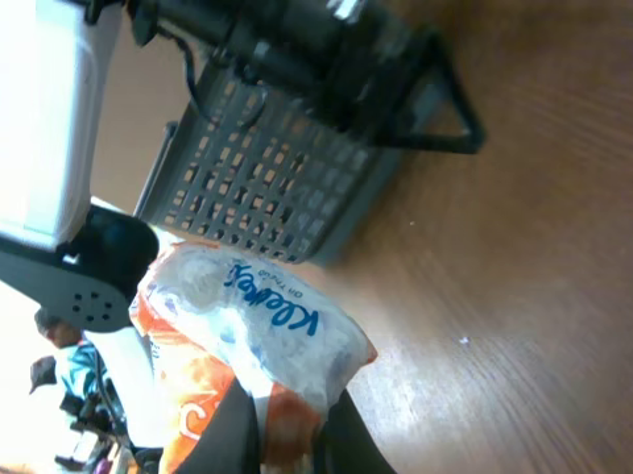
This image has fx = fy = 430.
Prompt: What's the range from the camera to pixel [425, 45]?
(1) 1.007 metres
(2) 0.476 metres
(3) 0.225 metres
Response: 3

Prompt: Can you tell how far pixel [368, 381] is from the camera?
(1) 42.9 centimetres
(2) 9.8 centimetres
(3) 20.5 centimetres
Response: 1

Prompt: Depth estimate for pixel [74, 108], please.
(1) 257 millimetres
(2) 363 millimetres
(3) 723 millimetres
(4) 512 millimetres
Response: 1

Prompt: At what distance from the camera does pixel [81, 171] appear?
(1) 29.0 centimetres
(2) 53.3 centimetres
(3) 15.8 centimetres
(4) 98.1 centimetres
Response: 1

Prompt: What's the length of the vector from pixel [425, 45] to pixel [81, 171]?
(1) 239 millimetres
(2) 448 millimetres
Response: 1

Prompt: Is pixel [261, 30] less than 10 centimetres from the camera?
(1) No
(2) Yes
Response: 1

